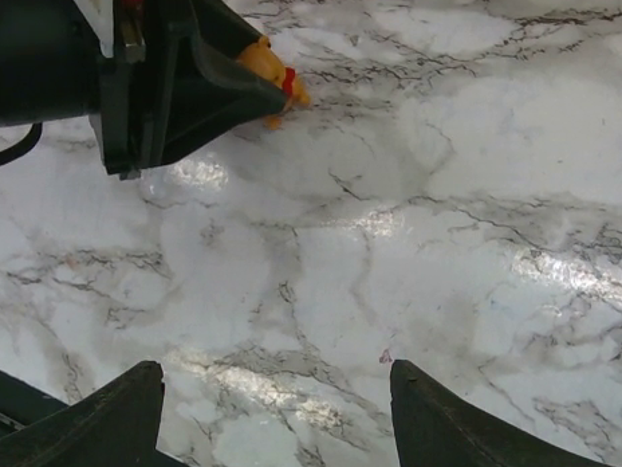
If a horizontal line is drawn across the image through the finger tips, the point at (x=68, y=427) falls below it.
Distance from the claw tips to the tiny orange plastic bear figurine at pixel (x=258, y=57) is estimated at 0.19 metres.
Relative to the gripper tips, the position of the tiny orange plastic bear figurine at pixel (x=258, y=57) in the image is higher.
